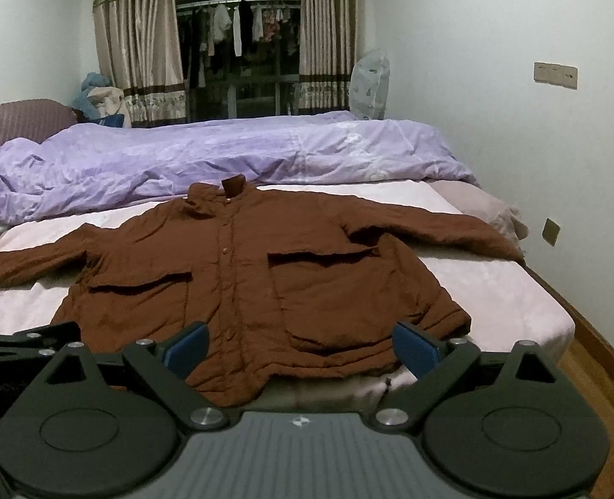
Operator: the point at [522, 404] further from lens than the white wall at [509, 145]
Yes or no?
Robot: No.
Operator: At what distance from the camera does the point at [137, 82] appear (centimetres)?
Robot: Looks like 208.1 cm.
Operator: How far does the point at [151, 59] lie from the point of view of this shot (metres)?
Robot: The camera is 2.038 m from the point at [151, 59].
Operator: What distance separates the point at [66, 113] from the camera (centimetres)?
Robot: 169.6 cm from the camera.
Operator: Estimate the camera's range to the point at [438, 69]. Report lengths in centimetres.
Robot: Roughly 162.6 cm.
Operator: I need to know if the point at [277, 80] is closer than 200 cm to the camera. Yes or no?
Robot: No.
